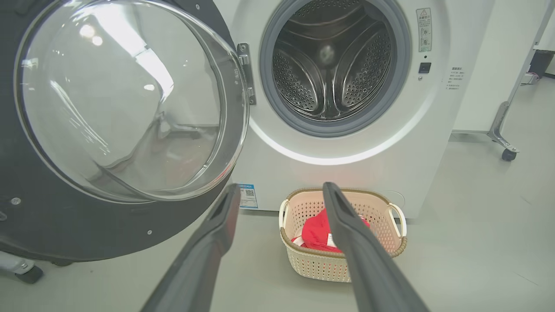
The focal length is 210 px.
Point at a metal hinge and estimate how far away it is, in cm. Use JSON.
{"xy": [243, 51], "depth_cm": 49.5}
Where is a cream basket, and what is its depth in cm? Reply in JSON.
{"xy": [318, 264], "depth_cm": 50.6}
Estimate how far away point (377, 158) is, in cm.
59.5
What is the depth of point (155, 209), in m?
0.34
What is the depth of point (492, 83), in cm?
99.3
